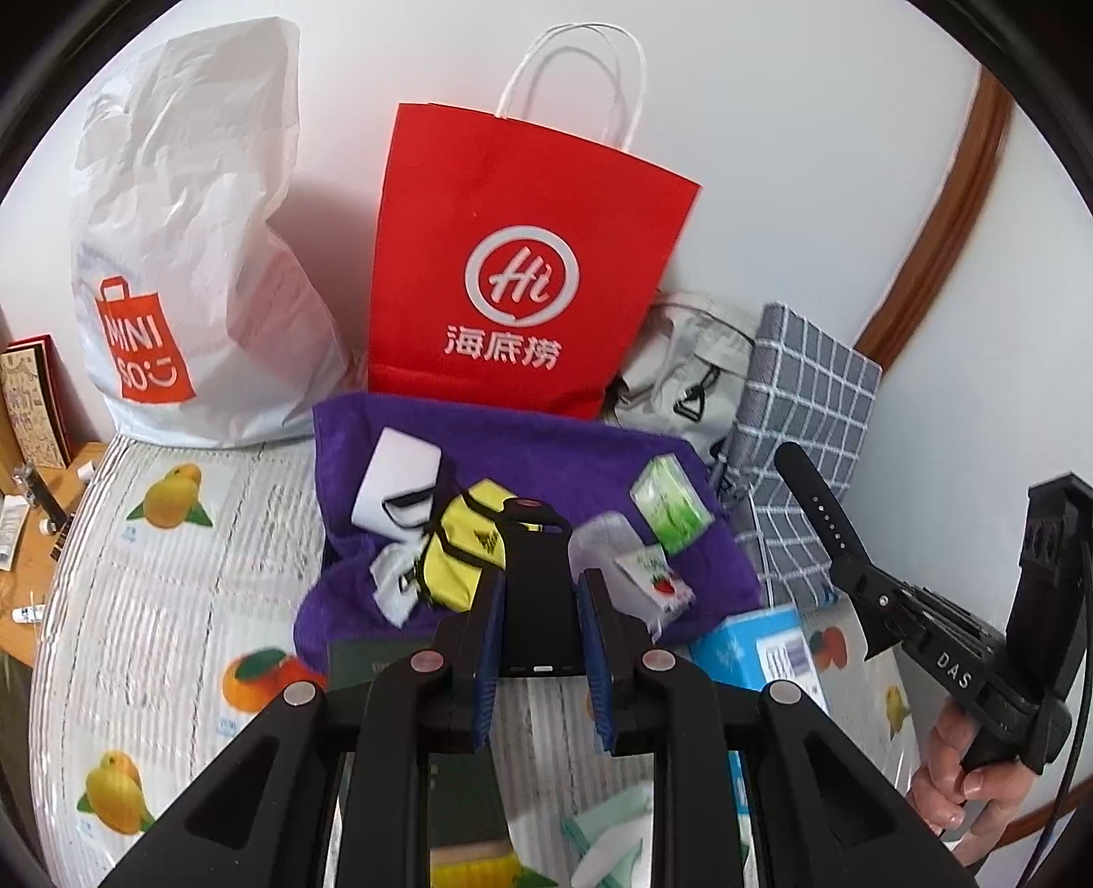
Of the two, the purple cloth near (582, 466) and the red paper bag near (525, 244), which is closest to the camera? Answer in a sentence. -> In the depth comparison of the purple cloth near (582, 466) and the red paper bag near (525, 244), the closer one is the red paper bag.
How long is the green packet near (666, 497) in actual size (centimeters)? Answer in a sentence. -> The estimated length of the green packet near (666, 497) is 7.9 centimeters.
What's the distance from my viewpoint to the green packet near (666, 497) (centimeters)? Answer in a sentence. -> The green packet near (666, 497) lies at roughly 35.3 centimeters from the camera.
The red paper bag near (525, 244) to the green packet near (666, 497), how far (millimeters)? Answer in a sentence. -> The segment joining the red paper bag near (525, 244) and the green packet near (666, 497) has a length of 236 millimeters.
